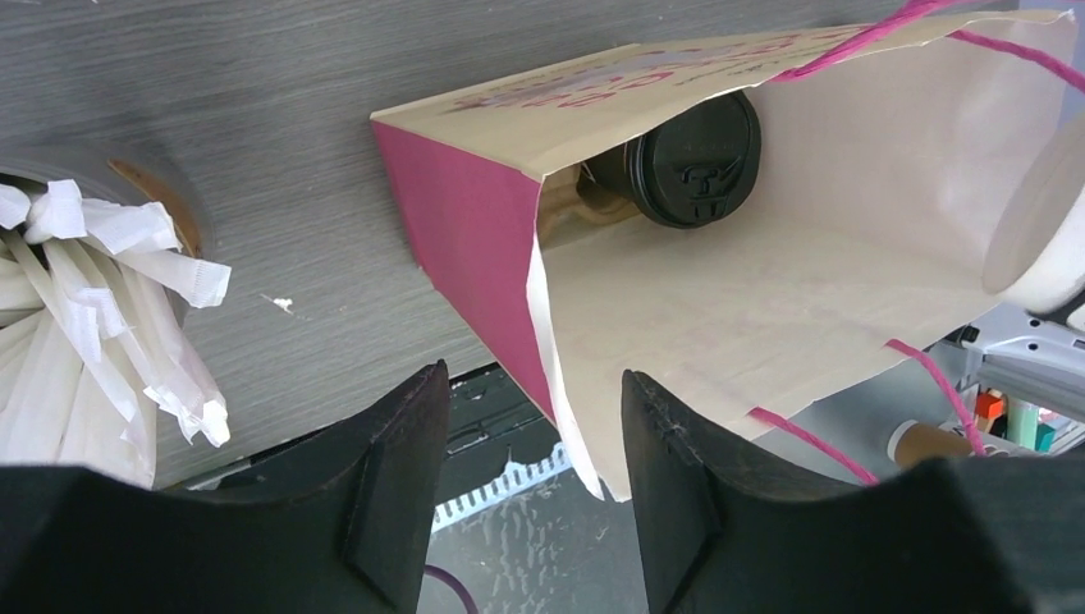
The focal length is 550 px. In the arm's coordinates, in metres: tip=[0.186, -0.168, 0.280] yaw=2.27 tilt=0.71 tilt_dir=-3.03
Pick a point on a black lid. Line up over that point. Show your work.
Black lid: at (695, 159)
Where the gripper would land: (371, 234)
Offset right in the image ~ 0.170 m
Offset up in the image ~ 0.052 m
Image right, in the arm's axes = (cos(yaw), sin(yaw)) = (cos(2.27), sin(2.27)) = (-0.644, 0.765)
Image up, in the arm's axes = (-sin(yaw), cos(yaw)) = (-0.765, -0.644)
Move = offset right * image right + offset up * image up = 0.170 * (-0.644, 0.765) + 0.052 * (-0.765, -0.644) = (-0.149, 0.097) m
New position = tip + move = (0.186, -0.168) + (-0.149, 0.097) = (0.037, -0.071) m
Length of the move = sqrt((-0.149)**2 + 0.097**2) = 0.178 m
Lined up before the move (within 0.02 m)? 0.178 >= 0.02, so no
